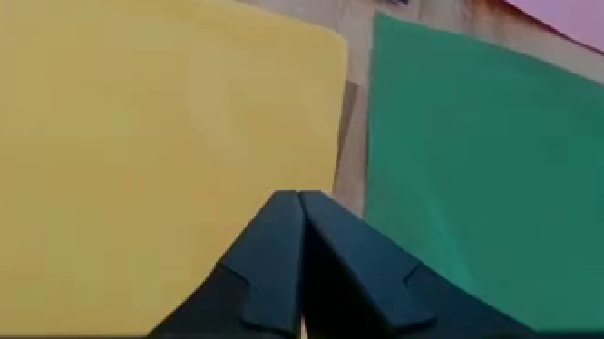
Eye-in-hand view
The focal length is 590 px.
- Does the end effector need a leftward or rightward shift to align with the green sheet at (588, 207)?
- Right
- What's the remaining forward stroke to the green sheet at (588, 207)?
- Approx. 16 cm
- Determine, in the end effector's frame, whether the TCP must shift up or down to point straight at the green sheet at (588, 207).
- Down
